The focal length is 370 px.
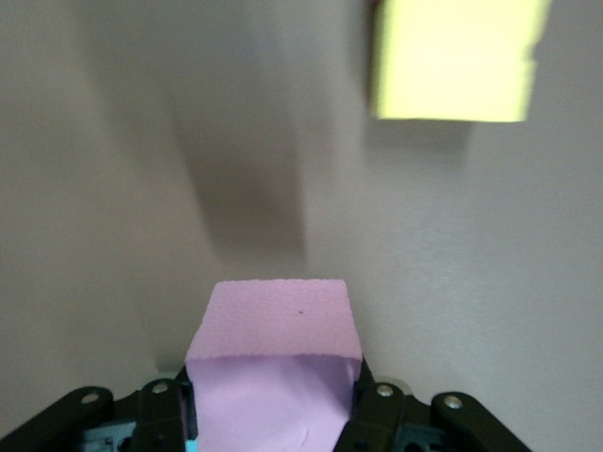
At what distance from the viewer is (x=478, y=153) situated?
0.227 metres

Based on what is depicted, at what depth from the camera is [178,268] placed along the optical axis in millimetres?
272

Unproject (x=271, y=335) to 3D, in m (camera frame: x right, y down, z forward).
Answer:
(-0.011, 0.037, 0.127)

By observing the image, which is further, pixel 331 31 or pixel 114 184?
pixel 114 184

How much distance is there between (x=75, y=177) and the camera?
10.08 inches

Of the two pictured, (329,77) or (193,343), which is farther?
(329,77)

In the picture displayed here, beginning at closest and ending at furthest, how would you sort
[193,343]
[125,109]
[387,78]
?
[193,343] → [387,78] → [125,109]

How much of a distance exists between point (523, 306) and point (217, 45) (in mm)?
268

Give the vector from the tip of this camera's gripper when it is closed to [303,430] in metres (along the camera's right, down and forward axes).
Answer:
(0.010, 0.005, -0.042)

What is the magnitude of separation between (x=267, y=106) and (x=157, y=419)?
0.186 metres

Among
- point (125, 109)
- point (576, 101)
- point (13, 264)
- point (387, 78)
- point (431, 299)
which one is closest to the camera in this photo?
point (387, 78)

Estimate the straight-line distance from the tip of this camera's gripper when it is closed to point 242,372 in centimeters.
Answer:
5.1

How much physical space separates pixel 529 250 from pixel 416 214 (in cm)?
7.9

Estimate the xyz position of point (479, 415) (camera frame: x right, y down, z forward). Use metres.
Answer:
(0.049, 0.052, 0.101)

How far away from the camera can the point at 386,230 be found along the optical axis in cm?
24.8

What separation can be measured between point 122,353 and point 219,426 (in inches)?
8.72

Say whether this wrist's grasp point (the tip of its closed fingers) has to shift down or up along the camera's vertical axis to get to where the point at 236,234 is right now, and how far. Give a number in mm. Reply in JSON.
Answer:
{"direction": "up", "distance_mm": 59}

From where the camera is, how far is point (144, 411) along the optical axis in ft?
0.332

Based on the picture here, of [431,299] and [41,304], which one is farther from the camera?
[41,304]

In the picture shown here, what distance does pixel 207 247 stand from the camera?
264 millimetres

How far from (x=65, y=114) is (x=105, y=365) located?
0.204 metres

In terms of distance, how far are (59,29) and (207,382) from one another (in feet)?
0.782

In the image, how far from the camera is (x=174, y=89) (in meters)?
0.231

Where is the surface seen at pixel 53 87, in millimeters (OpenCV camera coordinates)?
(-165, -94, 237)

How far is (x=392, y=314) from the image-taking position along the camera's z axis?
26.7 centimetres

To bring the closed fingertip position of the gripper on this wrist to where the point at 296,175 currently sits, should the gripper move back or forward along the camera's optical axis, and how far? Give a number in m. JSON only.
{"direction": "forward", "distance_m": 0.078}

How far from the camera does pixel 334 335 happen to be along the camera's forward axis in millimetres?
128
